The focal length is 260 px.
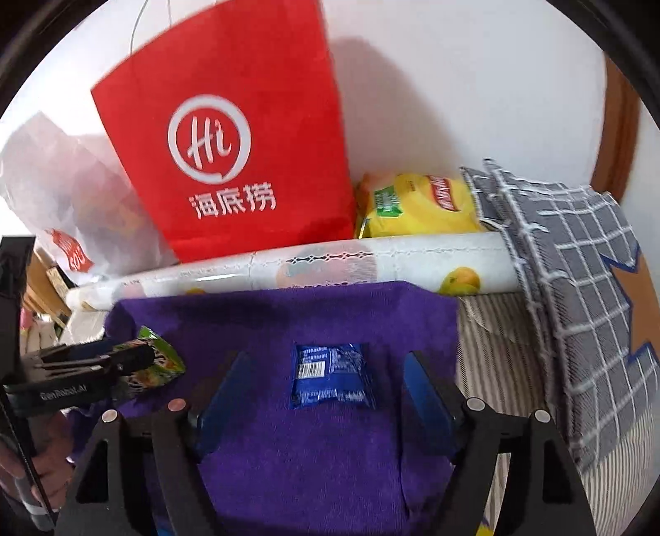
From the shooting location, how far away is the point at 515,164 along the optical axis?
0.284 metres

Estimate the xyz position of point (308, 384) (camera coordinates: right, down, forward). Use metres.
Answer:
(-0.015, 0.082, 0.167)

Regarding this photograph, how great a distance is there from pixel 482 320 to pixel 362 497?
0.586ft

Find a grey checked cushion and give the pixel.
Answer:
(579, 297)

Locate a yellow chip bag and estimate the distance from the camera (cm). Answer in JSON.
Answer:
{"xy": [417, 210], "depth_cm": 24.9}

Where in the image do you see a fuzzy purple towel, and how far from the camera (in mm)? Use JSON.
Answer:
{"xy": [314, 454], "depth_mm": 140}

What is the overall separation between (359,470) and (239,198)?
24.0 centimetres

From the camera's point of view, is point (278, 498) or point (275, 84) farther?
point (275, 84)

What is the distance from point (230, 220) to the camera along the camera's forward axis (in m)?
0.240

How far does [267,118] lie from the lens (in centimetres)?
16.5

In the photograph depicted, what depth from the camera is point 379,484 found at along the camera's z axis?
0.380 feet

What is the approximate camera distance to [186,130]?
170 millimetres

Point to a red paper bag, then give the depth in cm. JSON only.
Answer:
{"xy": [243, 147], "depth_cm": 18.4}

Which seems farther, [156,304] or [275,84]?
[156,304]

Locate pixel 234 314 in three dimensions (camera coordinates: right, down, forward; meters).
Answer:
(-0.088, 0.042, 0.221)

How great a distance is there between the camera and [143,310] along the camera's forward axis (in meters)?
0.231

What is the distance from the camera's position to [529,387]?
0.148 metres

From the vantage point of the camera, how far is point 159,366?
181 mm

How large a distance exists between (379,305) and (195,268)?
0.578 feet

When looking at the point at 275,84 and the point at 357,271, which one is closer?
the point at 275,84

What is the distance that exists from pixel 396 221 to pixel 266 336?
0.532 ft
